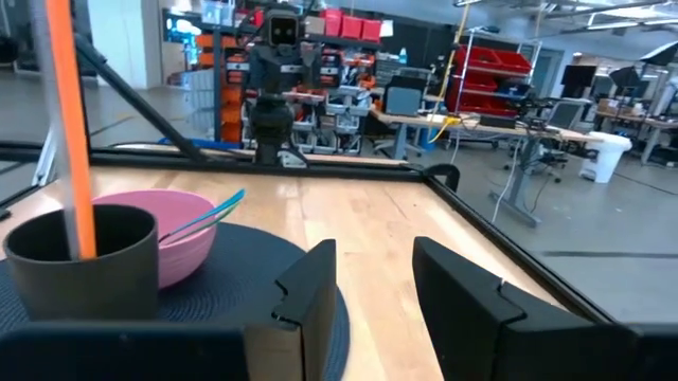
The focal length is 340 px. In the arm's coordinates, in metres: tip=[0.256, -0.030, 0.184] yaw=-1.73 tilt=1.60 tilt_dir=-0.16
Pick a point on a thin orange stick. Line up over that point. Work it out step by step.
Thin orange stick: pixel (59, 25)
Going straight down, the gripper lands: below the image
Error right in the image ≈ -0.122 m
Error up in the image ≈ 0.041 m
Image right, in the arm's axes = (cos(yaw), sin(yaw)) = (cos(-1.73), sin(-1.73)) = (-0.159, -0.987)
Image up, in the arm's axes = (-sin(yaw), cos(yaw)) = (0.987, -0.159)
Move = error right × image right + error up × image up = -0.122 × (-0.159, -0.987) + 0.041 × (0.987, -0.159) = (0.060, 0.114) m
New position = tip + move = (0.256, -0.030) + (0.060, 0.114) = (0.316, 0.084) m
Distance to move = √(0.060² + 0.114²) = 0.129 m
Lined up before the move (within 0.02 m)? 0.129 ≥ 0.02, so no
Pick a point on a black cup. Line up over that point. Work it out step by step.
Black cup: pixel (102, 289)
Going straight down, the gripper lands: below the image
Error right in the image ≈ -0.139 m
Error up in the image ≈ 0.067 m
Image right, in the arm's axes = (cos(yaw), sin(yaw)) = (cos(-1.73), sin(-1.73)) = (-0.159, -0.987)
Image up, in the arm's axes = (-sin(yaw), cos(yaw)) = (0.987, -0.159)
Move = error right × image right + error up × image up = -0.139 × (-0.159, -0.987) + 0.067 × (0.987, -0.159) = (0.088, 0.127) m
New position = tip + move = (0.256, -0.030) + (0.088, 0.127) = (0.344, 0.097) m
Distance to move = √(0.088² + 0.127²) = 0.155 m
Lined up before the move (within 0.02 m)? 0.155 ≥ 0.02, so no
